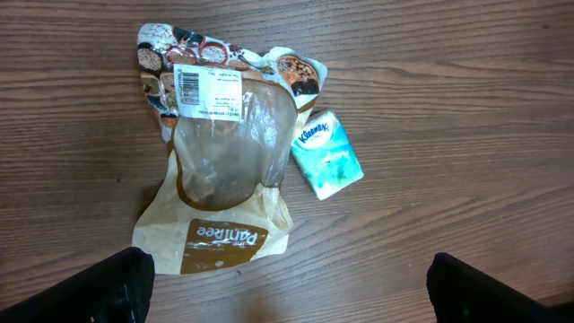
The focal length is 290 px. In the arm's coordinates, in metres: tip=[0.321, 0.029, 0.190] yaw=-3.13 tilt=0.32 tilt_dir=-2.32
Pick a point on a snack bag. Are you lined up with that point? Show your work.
Snack bag: pixel (231, 97)
Where the gripper would land: (246, 161)
Gap right in the picture ≈ -0.010 m
Gap up in the picture ≈ 0.052 m
Picture right, in the arm's axes = (cos(yaw), sin(yaw)) = (cos(-3.13), sin(-3.13)) = (-1.000, -0.012)
Picture up, in the arm's axes = (-sin(yaw), cos(yaw)) = (0.012, -1.000)
Move = gap right * picture right + gap up * picture up = -0.010 * (-1.000, -0.012) + 0.052 * (0.012, -1.000) = (0.011, -0.052) m
Target = tip + move = (0.321, 0.029) + (0.011, -0.052) = (0.332, -0.023) m
Length of the move = sqrt(0.011^2 + (-0.052)^2) = 0.053 m
Lined up (within 0.02 m)? 0.053 >= 0.02, so no
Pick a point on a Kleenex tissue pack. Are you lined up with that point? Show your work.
Kleenex tissue pack: pixel (321, 149)
Where the gripper would land: (246, 161)
Gap right in the picture ≈ 0.072 m
Gap up in the picture ≈ 0.005 m
Picture right, in the arm's axes = (cos(yaw), sin(yaw)) = (cos(-3.13), sin(-3.13)) = (-1.000, -0.012)
Picture up, in the arm's axes = (-sin(yaw), cos(yaw)) = (0.012, -1.000)
Move = gap right * picture right + gap up * picture up = 0.072 * (-1.000, -0.012) + 0.005 * (0.012, -1.000) = (-0.072, -0.006) m
Target = tip + move = (0.321, 0.029) + (-0.072, -0.006) = (0.249, 0.023) m
Length of the move = sqrt((-0.072)^2 + (-0.006)^2) = 0.072 m
Lined up (within 0.02 m)? 0.072 >= 0.02, so no
